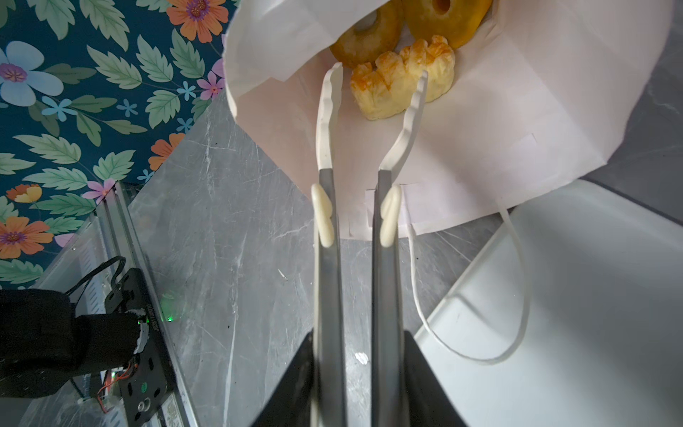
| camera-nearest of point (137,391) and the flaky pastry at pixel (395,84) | The flaky pastry at pixel (395,84) |
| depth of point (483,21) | 26.6cm |
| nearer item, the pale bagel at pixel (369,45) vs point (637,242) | Point (637,242) |
